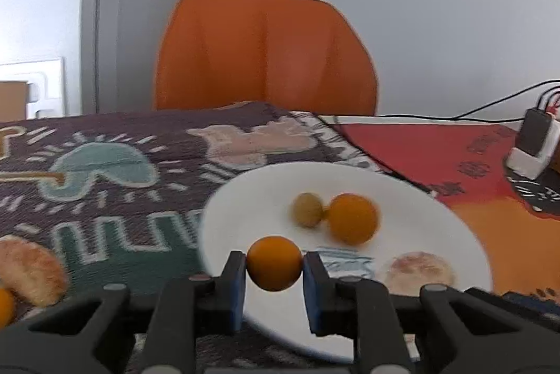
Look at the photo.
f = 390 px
Give me the range from the camera to the peeled citrus. I need it in centimeters. Answer in JSON. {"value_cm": 25.6}
Which is more close to camera, the orange chair or the small greenish fruit? Answer in JSON. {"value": "small greenish fruit"}
At what distance from the camera does the white plate appear (centimeters)? Answer in JSON. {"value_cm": 27.8}
Grasp planning: width of the small greenish fruit (centimeters)? Answer in JSON. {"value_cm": 2.6}
